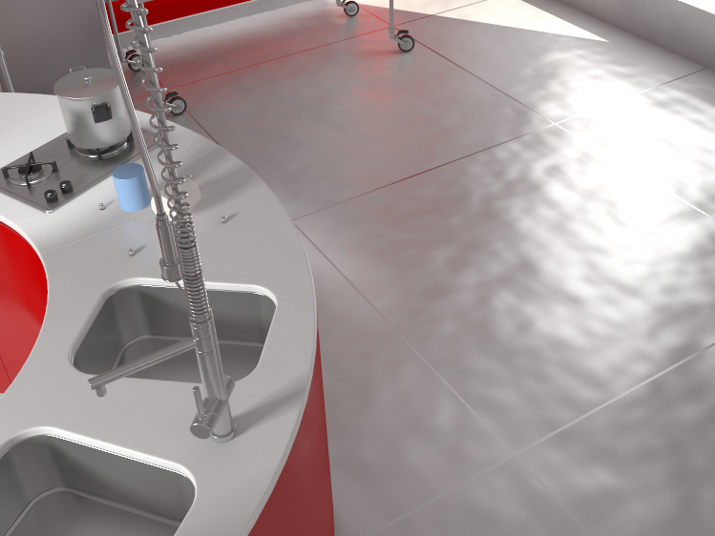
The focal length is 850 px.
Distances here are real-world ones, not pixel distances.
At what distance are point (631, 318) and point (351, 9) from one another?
3.07 metres

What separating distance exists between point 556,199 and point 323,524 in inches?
84.6

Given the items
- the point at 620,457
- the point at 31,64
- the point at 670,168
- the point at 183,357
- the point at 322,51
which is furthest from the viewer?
the point at 322,51

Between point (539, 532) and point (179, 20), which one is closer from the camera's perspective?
point (539, 532)

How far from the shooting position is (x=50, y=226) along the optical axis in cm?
217

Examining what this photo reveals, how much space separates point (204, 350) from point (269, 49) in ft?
12.8

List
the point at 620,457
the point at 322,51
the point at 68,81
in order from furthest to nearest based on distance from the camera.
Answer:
the point at 322,51
the point at 620,457
the point at 68,81

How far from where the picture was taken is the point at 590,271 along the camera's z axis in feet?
10.9

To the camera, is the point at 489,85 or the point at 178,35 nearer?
the point at 489,85

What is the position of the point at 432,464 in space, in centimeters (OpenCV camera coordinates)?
(23, 61, 264)

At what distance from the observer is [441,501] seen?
99.7 inches

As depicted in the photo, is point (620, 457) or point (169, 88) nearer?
point (620, 457)

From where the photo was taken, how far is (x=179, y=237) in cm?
133

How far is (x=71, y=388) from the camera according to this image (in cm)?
173

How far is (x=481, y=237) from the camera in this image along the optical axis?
3.53 meters

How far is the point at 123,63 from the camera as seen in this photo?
16.3 feet

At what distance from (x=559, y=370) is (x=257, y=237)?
1.32 meters

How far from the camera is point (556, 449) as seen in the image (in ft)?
8.74

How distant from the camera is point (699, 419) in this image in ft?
8.99

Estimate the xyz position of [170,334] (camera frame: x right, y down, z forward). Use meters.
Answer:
(-0.46, 0.16, 2.09)

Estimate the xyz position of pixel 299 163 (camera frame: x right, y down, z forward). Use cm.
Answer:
(-28, -50, 403)

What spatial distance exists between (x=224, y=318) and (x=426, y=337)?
119 cm

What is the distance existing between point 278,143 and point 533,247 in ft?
4.68
